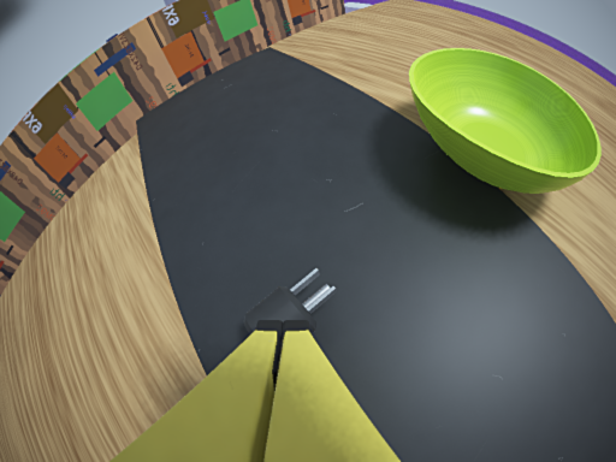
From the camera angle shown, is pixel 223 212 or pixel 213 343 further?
pixel 223 212

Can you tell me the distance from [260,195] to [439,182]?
0.128 m

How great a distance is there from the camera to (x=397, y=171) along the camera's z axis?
0.602ft

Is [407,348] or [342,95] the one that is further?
[342,95]

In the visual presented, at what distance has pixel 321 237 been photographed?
0.168 m

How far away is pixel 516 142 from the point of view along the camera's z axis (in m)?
0.174

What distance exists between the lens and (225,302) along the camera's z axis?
157 mm

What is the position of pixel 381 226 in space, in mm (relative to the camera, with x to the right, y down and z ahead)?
(46, -3, 164)

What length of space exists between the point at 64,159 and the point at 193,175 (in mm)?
389

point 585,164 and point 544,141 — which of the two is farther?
point 544,141

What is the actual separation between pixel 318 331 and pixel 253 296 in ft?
0.145

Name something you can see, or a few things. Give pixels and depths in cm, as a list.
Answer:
- bowl (503, 120): 18.6 cm
- charger (288, 304): 11.9 cm

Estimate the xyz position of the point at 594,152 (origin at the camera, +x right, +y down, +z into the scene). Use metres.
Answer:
(0.189, -0.052, 0.102)

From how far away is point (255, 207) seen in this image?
7.46 inches

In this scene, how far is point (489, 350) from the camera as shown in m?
0.114

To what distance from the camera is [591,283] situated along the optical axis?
0.368 ft

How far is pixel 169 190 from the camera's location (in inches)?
8.61

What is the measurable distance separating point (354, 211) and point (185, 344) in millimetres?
137
